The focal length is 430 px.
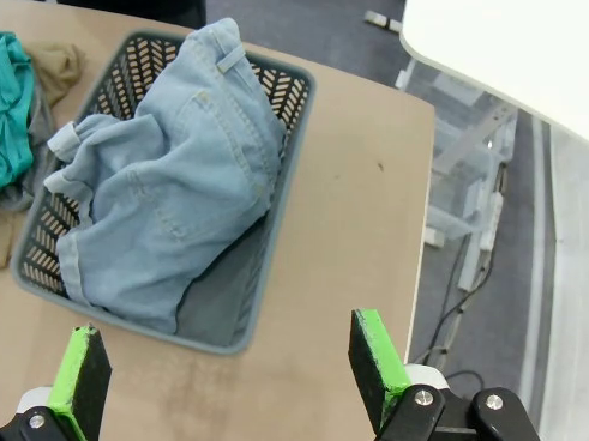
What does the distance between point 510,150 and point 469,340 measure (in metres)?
0.802

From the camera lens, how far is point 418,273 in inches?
20.74

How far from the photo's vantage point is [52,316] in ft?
1.415

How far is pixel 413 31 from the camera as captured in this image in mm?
701

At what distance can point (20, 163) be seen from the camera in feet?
1.418

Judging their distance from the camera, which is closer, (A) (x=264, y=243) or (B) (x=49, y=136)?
(A) (x=264, y=243)

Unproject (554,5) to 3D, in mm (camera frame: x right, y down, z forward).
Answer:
(659, -552, 874)

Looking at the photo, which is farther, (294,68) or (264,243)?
(294,68)

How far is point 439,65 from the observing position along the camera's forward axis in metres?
0.689

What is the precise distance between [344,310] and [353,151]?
0.693 feet

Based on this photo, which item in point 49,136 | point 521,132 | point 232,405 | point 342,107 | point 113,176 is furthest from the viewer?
point 521,132

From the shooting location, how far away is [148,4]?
2.337 ft

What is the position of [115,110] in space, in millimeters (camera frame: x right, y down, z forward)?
(-206, -126, 463)

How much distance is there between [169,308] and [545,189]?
6.058 feet

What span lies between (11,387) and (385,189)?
0.522 metres

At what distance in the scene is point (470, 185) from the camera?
169.2 cm

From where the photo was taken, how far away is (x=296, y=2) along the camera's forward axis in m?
1.861
